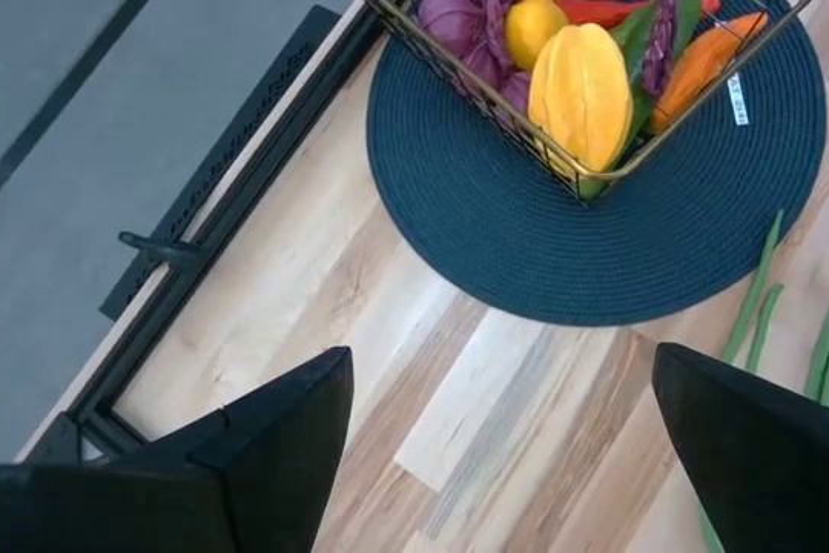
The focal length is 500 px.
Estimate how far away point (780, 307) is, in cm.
37.1
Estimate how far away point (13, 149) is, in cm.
153.9
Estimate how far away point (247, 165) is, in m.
0.43
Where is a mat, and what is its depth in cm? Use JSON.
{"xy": [607, 245], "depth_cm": 39.5}
